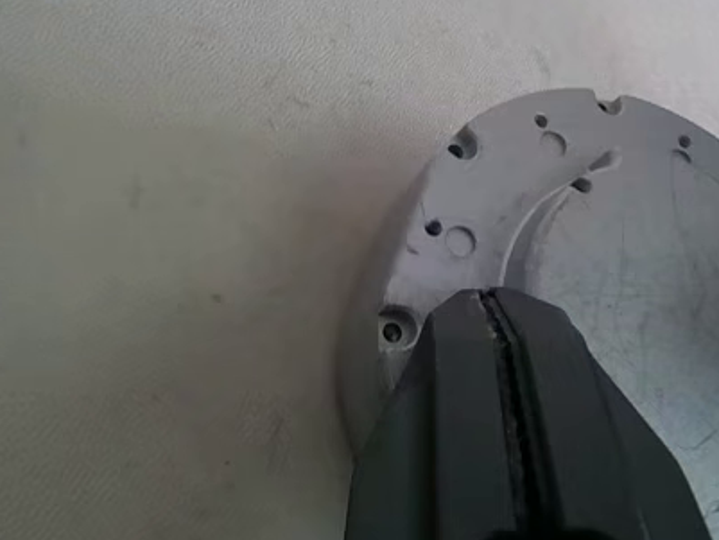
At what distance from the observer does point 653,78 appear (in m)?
0.230

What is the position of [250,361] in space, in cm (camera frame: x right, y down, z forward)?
(-1.8, 1.5, 12.1)

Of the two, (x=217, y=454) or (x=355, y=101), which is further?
(x=355, y=101)

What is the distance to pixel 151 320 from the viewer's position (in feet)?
0.379

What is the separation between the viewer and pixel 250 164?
138 mm

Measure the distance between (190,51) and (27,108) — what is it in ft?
0.114

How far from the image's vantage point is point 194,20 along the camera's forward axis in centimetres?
14.5

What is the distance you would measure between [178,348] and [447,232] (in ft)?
0.154

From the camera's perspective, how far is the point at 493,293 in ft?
0.294

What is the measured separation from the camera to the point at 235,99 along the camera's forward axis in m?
0.143

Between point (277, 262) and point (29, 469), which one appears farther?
point (277, 262)

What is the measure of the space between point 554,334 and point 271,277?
66 millimetres

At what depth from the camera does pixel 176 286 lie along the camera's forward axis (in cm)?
12.0

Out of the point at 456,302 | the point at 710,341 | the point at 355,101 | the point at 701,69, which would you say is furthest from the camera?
the point at 701,69

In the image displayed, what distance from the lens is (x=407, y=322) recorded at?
0.105 m

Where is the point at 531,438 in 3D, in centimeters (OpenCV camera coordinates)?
(1.6, 1.5, 6.4)

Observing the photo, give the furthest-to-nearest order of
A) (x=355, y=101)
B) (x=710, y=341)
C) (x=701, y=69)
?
(x=701, y=69)
(x=355, y=101)
(x=710, y=341)

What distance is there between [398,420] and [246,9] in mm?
113

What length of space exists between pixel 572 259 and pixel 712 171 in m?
0.040

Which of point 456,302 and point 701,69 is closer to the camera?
point 456,302

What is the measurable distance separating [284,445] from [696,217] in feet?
0.272

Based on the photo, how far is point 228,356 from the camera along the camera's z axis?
12.0 centimetres

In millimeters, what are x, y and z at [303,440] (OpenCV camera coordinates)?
(-9, 28, 120)
